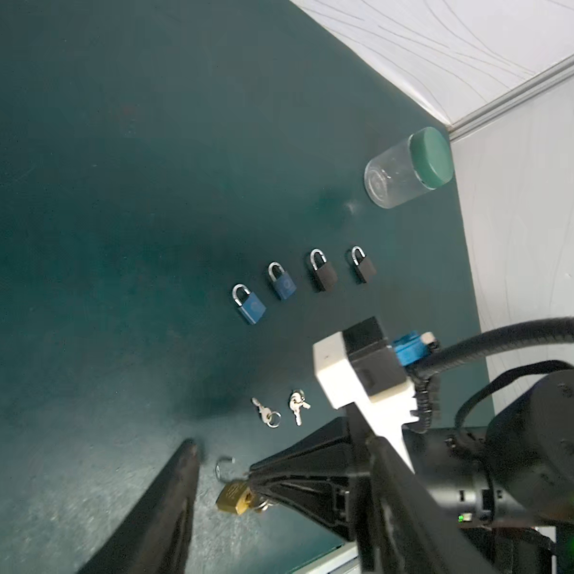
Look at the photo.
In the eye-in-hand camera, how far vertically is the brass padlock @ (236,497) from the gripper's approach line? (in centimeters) 20.5 centimetres down
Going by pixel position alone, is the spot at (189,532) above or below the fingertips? below
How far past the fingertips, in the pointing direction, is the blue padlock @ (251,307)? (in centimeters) 23.5 centimetres
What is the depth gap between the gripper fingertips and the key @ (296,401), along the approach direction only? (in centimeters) 20.8 centimetres
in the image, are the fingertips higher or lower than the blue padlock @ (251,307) lower
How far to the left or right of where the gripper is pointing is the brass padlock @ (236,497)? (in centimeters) 3.9 centimetres left
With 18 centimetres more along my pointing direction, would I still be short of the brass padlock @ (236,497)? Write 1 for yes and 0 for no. 0
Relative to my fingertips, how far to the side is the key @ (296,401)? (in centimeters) 1.9 centimetres right
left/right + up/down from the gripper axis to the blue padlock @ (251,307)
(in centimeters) 2.9 centimetres left, 9.7 centimetres down
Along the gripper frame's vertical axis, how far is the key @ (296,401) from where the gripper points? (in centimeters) 19.8 centimetres down
